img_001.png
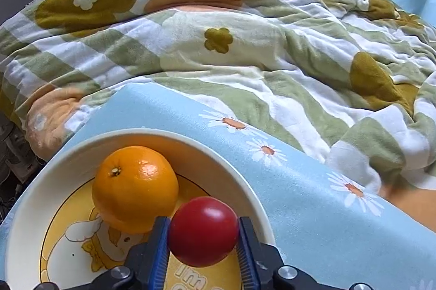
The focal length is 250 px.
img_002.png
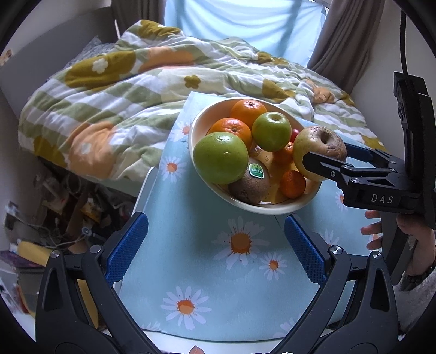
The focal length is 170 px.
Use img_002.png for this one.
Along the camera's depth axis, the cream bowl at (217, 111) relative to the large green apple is farther.
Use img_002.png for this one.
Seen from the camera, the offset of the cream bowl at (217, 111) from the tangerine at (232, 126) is 18 millimeters left, 37 millimeters up and 53 millimeters forward.
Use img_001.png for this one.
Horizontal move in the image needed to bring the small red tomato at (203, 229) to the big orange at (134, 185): left.
